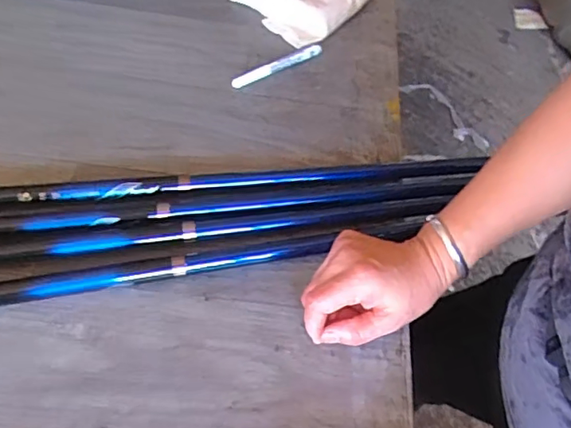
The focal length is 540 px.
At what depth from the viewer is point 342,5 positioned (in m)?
0.687

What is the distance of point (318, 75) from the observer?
635 mm

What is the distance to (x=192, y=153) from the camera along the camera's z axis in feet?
1.785

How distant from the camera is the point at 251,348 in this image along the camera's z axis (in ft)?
1.415

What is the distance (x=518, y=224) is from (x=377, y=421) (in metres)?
0.182

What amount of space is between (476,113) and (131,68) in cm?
142.5

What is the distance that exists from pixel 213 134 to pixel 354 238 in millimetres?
201

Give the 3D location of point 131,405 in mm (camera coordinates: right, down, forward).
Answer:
(-113, 140, 399)

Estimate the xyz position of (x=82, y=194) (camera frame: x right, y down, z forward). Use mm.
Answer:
(-178, -17, 480)

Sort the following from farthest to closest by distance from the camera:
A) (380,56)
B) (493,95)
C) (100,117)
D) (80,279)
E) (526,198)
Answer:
(493,95) > (380,56) > (100,117) > (80,279) > (526,198)

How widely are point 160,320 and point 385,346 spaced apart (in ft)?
0.602

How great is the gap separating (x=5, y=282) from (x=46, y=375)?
0.082 metres

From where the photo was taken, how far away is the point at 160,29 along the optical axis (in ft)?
2.152

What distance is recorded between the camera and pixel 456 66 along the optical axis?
1906 mm

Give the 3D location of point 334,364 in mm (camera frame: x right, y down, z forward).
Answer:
(39, 119, 428)

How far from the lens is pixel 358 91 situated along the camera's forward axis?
0.620 metres

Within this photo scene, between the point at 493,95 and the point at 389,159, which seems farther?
the point at 493,95

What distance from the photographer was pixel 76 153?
0.521m

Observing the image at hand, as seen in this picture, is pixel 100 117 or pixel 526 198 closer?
pixel 526 198

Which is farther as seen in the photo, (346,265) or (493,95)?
(493,95)

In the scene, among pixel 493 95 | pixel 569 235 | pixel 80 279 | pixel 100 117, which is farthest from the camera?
pixel 493 95

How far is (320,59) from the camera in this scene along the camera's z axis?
642mm

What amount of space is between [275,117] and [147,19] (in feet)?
0.726
